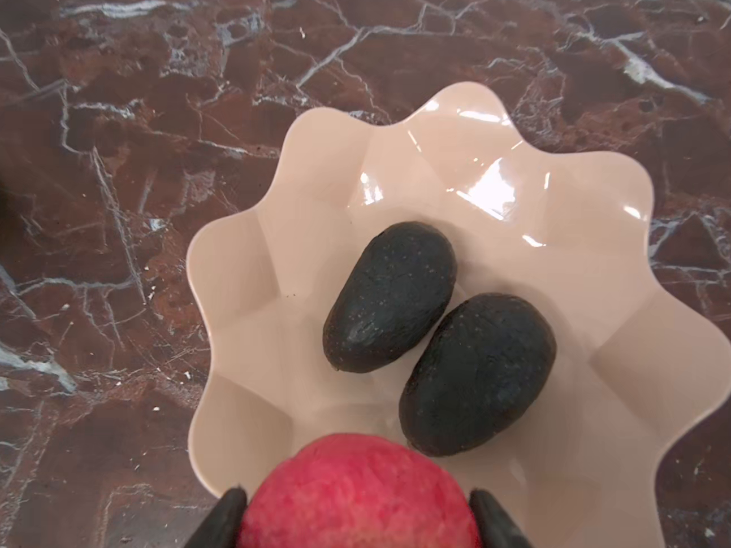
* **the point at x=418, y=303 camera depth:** 7.7 inches
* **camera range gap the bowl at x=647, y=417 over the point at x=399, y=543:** 4.4 inches
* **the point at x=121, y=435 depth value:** 8.9 inches
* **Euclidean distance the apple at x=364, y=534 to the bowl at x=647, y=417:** 6.8 inches
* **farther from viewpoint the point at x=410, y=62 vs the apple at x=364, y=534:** the point at x=410, y=62
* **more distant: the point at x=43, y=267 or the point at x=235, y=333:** the point at x=43, y=267
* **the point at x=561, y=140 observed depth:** 11.7 inches
